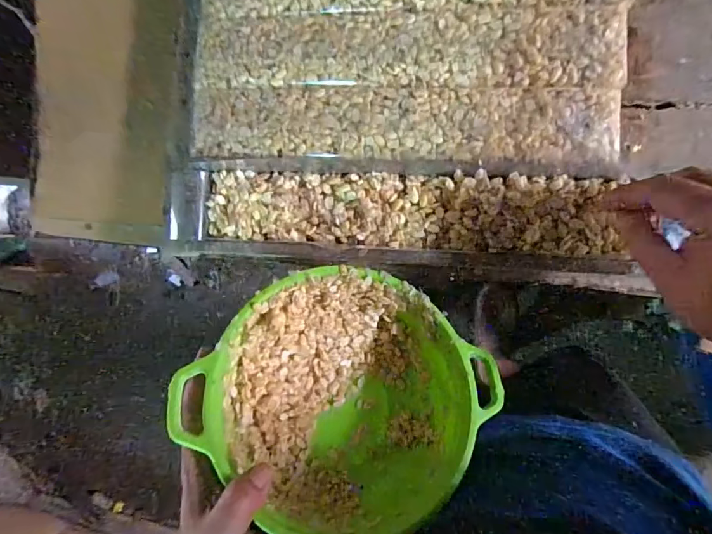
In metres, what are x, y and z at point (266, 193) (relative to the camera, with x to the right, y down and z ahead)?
(-0.079, -0.066, 0.392)

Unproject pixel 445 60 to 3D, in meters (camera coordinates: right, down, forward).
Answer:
(0.075, -0.173, 0.365)

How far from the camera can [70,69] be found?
57.9 centimetres

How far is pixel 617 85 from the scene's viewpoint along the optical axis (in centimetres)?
34.2

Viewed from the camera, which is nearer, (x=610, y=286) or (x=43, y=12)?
(x=610, y=286)

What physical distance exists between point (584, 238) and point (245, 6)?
360mm

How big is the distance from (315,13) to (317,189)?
15.8cm

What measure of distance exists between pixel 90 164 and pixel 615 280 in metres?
0.656

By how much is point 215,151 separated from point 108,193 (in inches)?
12.71

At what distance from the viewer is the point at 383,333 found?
1.418ft

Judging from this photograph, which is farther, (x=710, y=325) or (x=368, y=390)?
(x=368, y=390)

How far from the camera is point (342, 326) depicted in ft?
1.362

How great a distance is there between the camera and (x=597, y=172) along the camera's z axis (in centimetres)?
34.6

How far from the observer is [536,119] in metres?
0.352

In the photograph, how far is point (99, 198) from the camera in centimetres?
62.5

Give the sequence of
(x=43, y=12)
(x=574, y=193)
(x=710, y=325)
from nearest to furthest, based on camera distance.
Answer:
(x=710, y=325)
(x=574, y=193)
(x=43, y=12)

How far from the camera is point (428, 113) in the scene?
1.208 ft

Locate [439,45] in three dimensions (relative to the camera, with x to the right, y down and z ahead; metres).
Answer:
(0.070, -0.186, 0.365)

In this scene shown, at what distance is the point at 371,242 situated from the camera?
0.383m

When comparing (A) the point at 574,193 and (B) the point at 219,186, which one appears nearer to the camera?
(A) the point at 574,193

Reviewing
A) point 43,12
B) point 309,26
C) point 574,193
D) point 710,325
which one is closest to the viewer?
point 710,325

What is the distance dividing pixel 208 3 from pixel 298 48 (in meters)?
0.102

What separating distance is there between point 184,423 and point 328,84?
0.300m
